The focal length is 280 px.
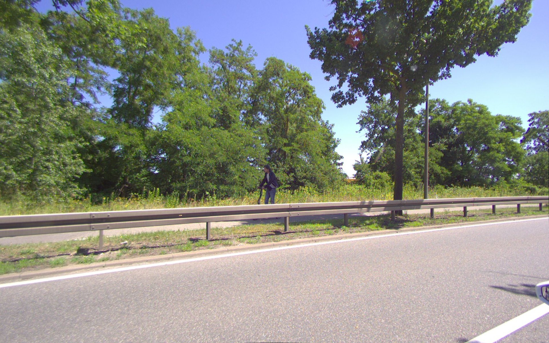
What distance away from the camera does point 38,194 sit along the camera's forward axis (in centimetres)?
1086

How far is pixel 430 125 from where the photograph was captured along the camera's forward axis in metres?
35.0

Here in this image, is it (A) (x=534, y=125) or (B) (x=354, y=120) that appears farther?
(A) (x=534, y=125)

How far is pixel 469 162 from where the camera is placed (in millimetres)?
31884

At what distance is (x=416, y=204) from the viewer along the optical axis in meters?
9.08

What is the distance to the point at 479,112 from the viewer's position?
32.7 m

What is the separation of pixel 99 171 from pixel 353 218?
18244 millimetres

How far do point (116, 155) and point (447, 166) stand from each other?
3604 cm

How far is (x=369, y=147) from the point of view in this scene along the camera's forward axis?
3162 cm

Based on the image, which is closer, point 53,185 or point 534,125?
point 53,185

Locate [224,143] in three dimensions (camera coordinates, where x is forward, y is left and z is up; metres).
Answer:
(15.72, 2.92, 1.61)

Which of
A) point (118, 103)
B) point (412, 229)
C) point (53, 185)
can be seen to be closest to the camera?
point (412, 229)

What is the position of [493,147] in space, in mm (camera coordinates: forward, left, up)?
(30252, -23364, 2655)

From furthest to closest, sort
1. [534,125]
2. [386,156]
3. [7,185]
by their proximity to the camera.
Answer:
[534,125] > [386,156] > [7,185]

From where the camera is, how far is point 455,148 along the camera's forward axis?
31.7 m

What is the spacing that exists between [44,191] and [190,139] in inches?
265

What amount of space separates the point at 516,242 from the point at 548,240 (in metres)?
0.91

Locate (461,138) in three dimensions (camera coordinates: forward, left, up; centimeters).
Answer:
(3275, -2146, 388)

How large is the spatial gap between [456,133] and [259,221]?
32.7 metres

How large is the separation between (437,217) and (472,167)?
26.4 meters

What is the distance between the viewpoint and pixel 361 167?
141ft

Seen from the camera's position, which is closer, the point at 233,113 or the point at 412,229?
the point at 412,229

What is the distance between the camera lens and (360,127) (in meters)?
31.8
